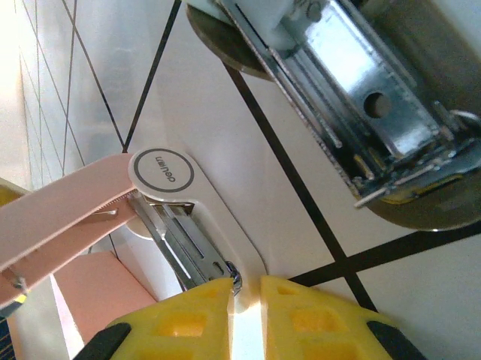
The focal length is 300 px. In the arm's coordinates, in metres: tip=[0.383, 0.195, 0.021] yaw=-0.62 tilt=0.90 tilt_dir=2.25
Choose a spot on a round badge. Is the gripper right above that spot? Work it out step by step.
Round badge: pixel (161, 169)
Where the gripper would land: (248, 291)
Error right in the picture ≈ -0.034 m
Error up in the picture ≈ 0.036 m
Picture right, in the arm's axes = (cos(yaw), sin(yaw)) = (cos(-0.62), sin(-0.62)) = (0.814, -0.581)
Picture up, in the arm's axes = (-sin(yaw), cos(yaw)) = (0.581, 0.814)
Move = error right × picture right + error up × picture up = -0.034 × (0.814, -0.581) + 0.036 × (0.581, 0.814) = (-0.007, 0.049) m
Goal = tip + move = (0.383, 0.195) + (-0.007, 0.049) = (0.376, 0.244) m
Distance to move = √((-0.007)² + 0.049²) = 0.049 m
Lined up (within 0.02 m)? 0.049 ≥ 0.02, so no
